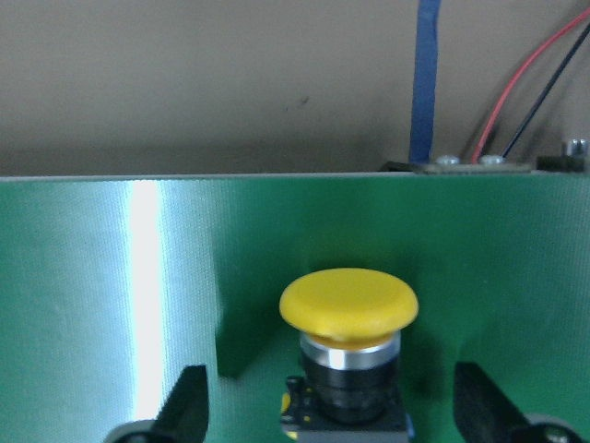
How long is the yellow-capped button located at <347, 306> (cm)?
4.0cm

